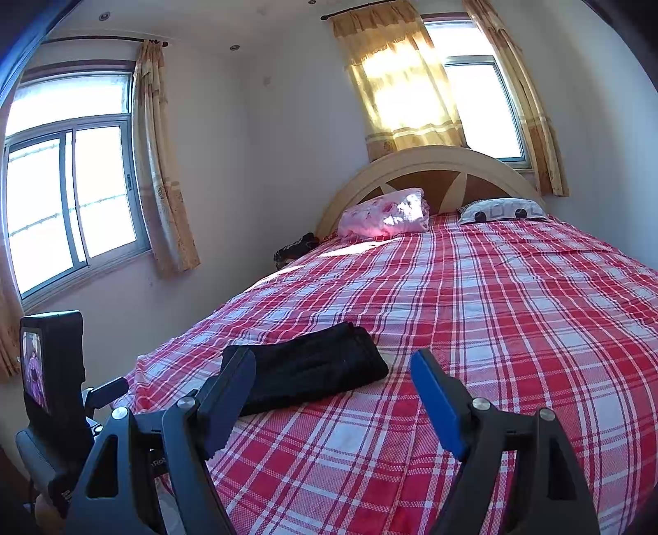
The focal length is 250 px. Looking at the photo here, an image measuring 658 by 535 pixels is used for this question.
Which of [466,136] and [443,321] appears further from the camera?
[466,136]

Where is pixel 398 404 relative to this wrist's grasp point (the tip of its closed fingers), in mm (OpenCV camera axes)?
(87, 124, 168)

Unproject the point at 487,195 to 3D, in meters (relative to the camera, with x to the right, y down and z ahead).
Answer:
(1.119, -0.628, 1.489)

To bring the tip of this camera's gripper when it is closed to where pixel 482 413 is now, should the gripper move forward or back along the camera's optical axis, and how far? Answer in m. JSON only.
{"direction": "back", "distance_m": 0.058}

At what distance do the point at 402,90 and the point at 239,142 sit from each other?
1.504 m

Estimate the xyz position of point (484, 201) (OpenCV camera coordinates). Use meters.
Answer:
(0.945, -0.503, 1.303)

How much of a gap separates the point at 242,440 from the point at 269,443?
0.140ft

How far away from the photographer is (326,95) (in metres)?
1.707

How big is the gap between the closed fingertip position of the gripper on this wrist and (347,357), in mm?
263

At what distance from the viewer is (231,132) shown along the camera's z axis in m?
1.869

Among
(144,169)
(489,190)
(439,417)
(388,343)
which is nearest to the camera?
(439,417)

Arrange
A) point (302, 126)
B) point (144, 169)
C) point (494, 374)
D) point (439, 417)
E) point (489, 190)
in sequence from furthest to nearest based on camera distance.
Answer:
point (302, 126) → point (489, 190) → point (144, 169) → point (494, 374) → point (439, 417)

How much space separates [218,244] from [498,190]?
212.6cm

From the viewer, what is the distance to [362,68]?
1482 millimetres

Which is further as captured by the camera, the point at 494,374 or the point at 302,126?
the point at 302,126

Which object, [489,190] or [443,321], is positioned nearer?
[443,321]

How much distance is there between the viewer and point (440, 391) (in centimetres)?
8.7

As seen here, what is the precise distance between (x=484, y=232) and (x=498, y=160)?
0.851 metres

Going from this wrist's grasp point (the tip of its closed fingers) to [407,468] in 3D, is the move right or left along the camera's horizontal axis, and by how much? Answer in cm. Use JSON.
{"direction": "right", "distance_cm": 7.8}

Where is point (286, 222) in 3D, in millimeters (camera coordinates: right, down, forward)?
(-413, -548, 2219)

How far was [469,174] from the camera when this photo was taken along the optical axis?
149.7 cm

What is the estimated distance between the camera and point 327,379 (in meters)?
0.350

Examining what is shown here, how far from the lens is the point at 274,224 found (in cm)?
227.7

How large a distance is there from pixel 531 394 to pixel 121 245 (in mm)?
1856

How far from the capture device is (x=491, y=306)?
0.451m

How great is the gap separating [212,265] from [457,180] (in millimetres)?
1904

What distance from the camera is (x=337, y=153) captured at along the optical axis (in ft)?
6.123
